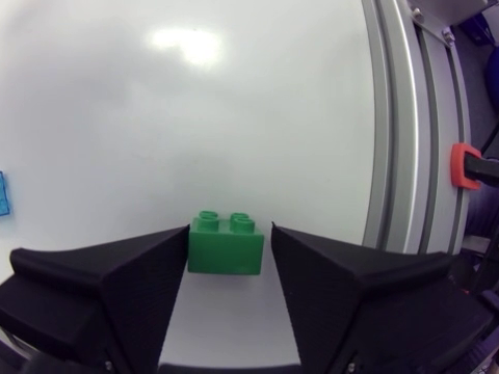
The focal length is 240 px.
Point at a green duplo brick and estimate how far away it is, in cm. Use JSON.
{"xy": [225, 246], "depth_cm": 9.2}
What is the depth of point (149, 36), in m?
0.12
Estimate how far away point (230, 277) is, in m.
0.12
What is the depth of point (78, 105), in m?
0.12
